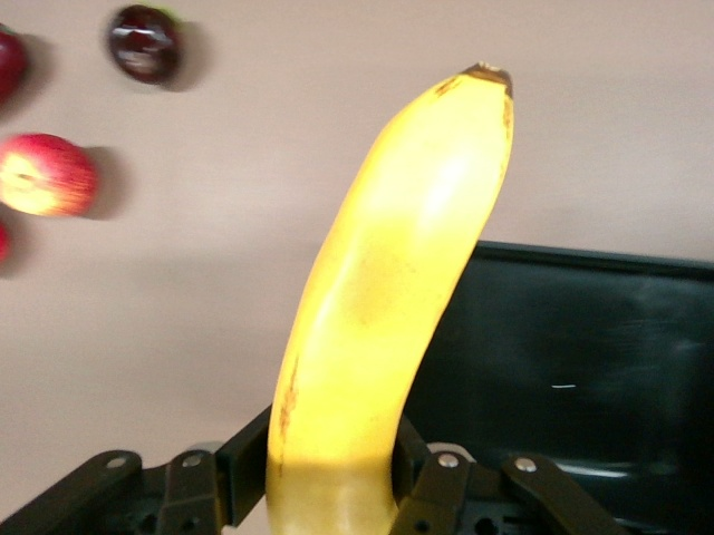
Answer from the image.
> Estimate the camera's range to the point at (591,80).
About 0.340 metres.
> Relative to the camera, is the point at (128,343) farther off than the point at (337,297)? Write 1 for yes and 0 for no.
1
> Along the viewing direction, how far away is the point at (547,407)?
About 0.369 metres.
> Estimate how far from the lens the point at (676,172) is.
About 0.336 metres.
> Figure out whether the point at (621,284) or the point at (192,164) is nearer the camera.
The point at (621,284).
